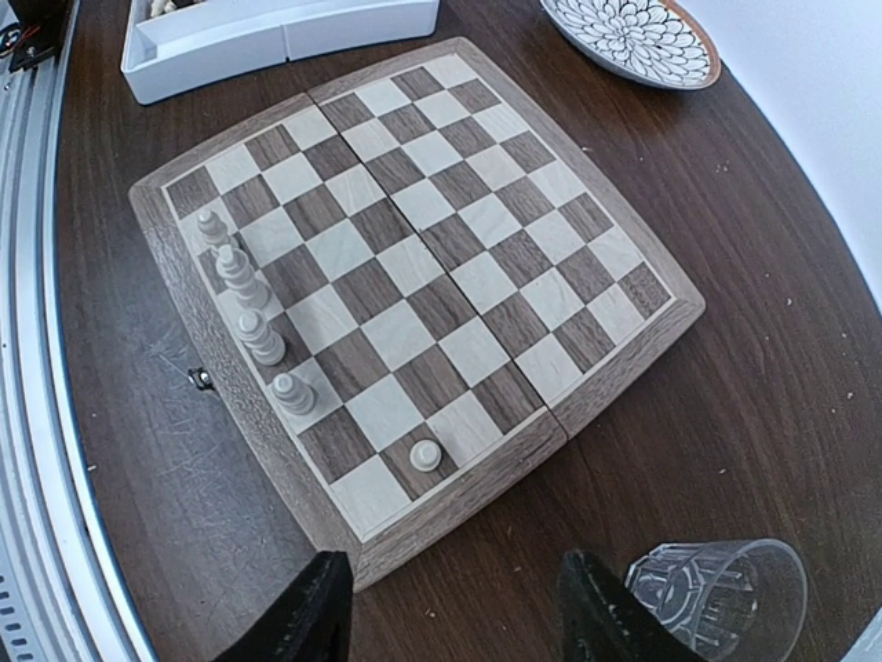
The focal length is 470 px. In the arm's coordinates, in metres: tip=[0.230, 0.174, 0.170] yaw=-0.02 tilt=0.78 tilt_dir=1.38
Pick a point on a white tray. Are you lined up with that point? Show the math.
White tray: at (195, 47)
Where the gripper would land if lowered vertically: (410, 530)
Offset right in the picture ≈ -0.178 m
Offset up in the picture ≈ 0.318 m
Picture right, in the arm's axes = (cos(yaw), sin(yaw)) = (cos(-0.02), sin(-0.02)) = (1.000, -0.020)
Picture up, in the arm's axes = (-sin(yaw), cos(yaw)) = (0.020, 1.000)
Move = offset right * picture right + offset up * picture up = -0.178 * (1.000, -0.020) + 0.318 * (0.020, 1.000) = (-0.172, 0.322) m
New position = tip + move = (0.230, 0.174) + (-0.172, 0.322) = (0.058, 0.496) m
Distance to move = sqrt((-0.172)^2 + 0.322^2) = 0.365 m
Lined up (within 0.02 m)? 0.365 >= 0.02, so no
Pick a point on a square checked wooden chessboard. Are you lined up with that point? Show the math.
Square checked wooden chessboard: at (473, 293)
Where the gripper would land if lowered vertically: (410, 530)
Offset right in the picture ≈ 0.033 m
Offset up in the picture ≈ 0.128 m
Picture right, in the arm's axes = (cos(yaw), sin(yaw)) = (cos(-0.02), sin(-0.02)) = (1.000, -0.020)
Picture up, in the arm's axes = (-sin(yaw), cos(yaw)) = (0.020, 1.000)
Move = offset right * picture right + offset up * picture up = 0.033 * (1.000, -0.020) + 0.128 * (0.020, 1.000) = (0.036, 0.127) m
New position = tip + move = (0.230, 0.174) + (0.036, 0.127) = (0.266, 0.301) m
Distance to move = sqrt(0.036^2 + 0.127^2) = 0.132 m
Lined up (within 0.02 m)? 0.132 >= 0.02, so no
